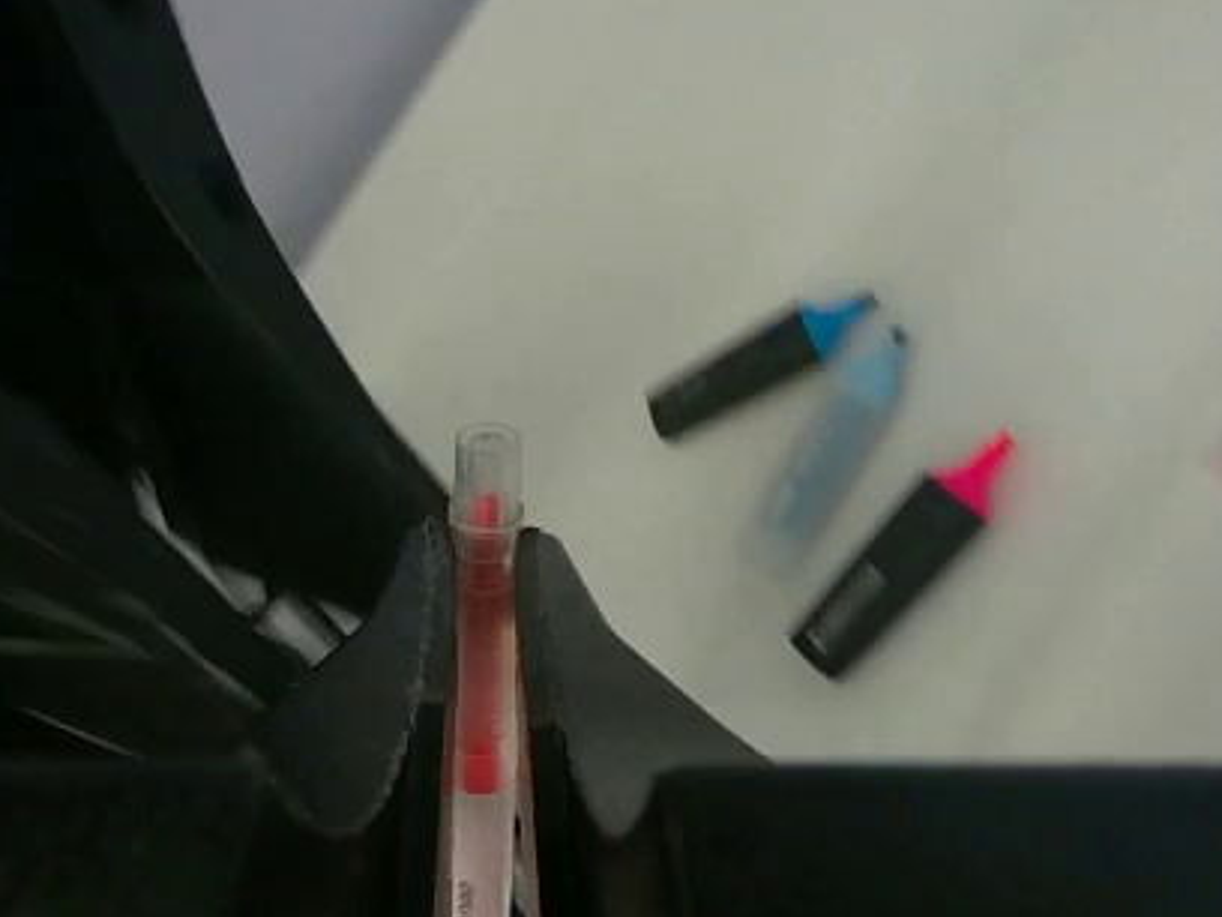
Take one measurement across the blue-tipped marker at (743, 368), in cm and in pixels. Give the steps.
True span ≈ 9.9 cm
Edge pixels: (650, 416), (877, 300)
Span in pixels = √((877 − 650)² + (416 − 300)²) = 255 px
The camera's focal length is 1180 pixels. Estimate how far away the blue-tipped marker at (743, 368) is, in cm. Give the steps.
Depth = focal length × true span ÷ span in pixels = 1180 × 9.9 ÷ 255 = 45.8 cm
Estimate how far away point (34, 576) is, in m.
0.147
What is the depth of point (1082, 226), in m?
0.407
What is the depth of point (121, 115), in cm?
16.1
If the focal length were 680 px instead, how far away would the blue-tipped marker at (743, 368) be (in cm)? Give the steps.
Depth = focal length × true span ÷ span in pixels = 680 × 9.9 ÷ 255 = 26.4 cm
